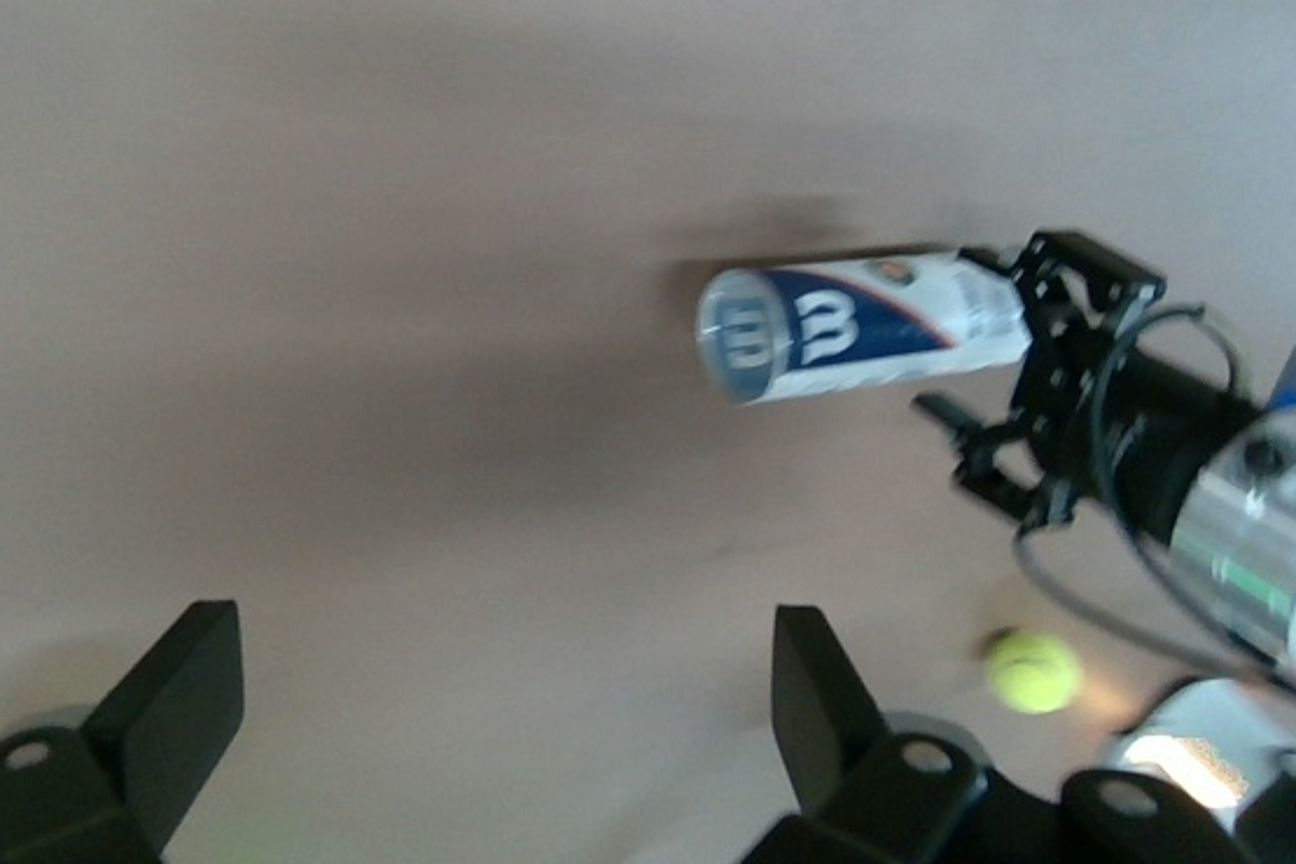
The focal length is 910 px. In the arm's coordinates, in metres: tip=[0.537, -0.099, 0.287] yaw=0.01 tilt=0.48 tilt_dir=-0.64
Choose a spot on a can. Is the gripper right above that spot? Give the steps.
Can: at (869, 321)
Where the gripper would land: (290, 234)
Error right in the picture ≈ 0.270 m
Error up in the picture ≈ -0.058 m
Picture right, in the arm's axes = (cos(yaw), sin(yaw)) = (cos(0.01), sin(0.01)) = (1.000, 0.010)
Picture up, in the arm's axes = (-sin(yaw), cos(yaw)) = (-0.010, 1.000)
Move = error right · picture right + error up · picture up = 0.270 · (1.000, 0.010) + (-0.058) · (-0.010, 1.000) = (0.271, -0.055) m
Target = tip + move = (0.537, -0.099) + (0.271, -0.055) = (0.808, -0.154) m
Length of the move = √(0.271² + (-0.055)²) = 0.277 m
Lined up (within 0.02 m)? 0.277 ≥ 0.02, so no
